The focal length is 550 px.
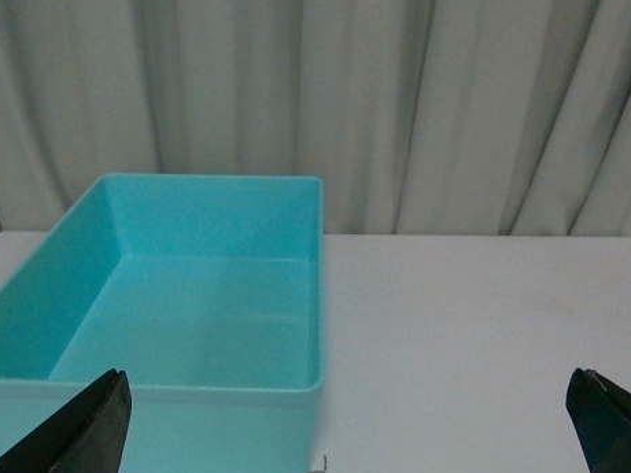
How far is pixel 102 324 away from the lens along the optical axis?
50.7 centimetres

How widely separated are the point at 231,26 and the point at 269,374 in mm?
342

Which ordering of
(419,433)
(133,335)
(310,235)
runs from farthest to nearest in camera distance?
(310,235) > (133,335) > (419,433)

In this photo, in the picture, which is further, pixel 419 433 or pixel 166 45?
pixel 166 45

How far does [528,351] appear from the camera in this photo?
1.654 ft

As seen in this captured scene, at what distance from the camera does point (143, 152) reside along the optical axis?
0.597m

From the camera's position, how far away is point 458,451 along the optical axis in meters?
0.397

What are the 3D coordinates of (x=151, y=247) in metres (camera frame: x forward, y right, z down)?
(0.618, -0.187, 0.013)

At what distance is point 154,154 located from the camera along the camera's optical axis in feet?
1.967

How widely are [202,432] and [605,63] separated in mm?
541

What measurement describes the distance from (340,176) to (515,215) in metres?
0.234

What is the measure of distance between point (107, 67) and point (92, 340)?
0.277 meters

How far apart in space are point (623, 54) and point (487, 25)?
6.00 inches

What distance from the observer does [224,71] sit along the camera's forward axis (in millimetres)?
569

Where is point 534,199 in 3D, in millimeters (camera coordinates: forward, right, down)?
(665, 260, -44)

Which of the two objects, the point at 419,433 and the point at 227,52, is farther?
the point at 227,52

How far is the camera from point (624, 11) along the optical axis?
1.838 feet

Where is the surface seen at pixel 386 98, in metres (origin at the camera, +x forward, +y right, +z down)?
(0.587, 0.074, -0.146)

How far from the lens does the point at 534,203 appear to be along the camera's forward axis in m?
0.672

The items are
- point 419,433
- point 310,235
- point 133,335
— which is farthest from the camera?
point 310,235

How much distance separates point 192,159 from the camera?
612 mm

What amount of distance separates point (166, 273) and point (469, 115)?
1.219 ft

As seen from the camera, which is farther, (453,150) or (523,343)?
(453,150)
